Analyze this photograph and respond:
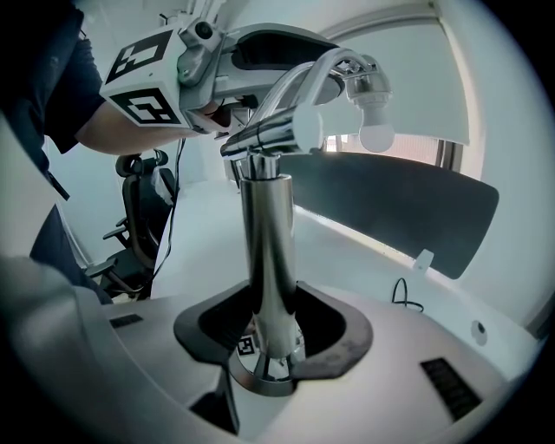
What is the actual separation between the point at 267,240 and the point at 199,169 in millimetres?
1988

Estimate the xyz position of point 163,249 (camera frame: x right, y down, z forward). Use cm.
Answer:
(-45.4, 12.0, 42.0)

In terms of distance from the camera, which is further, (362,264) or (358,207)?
(358,207)

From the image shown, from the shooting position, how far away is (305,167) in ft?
1.688

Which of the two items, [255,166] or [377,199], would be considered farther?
[377,199]

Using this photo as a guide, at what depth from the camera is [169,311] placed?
0.220 meters

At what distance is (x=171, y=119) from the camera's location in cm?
9.3

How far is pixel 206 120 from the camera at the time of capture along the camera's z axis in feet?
0.329

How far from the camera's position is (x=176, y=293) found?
0.870ft

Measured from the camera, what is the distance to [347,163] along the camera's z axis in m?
0.363

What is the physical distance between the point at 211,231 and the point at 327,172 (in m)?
0.516

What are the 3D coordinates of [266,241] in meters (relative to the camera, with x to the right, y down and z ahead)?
(-0.006, 0.012, 0.069)

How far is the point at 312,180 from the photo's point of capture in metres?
0.509

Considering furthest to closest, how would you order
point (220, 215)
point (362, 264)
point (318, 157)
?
1. point (220, 215)
2. point (318, 157)
3. point (362, 264)

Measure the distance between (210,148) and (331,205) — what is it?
6.075 ft

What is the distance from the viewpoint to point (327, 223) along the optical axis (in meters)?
0.517

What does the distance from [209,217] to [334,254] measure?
1.961ft

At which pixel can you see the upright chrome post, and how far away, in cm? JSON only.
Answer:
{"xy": [268, 251], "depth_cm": 7.0}
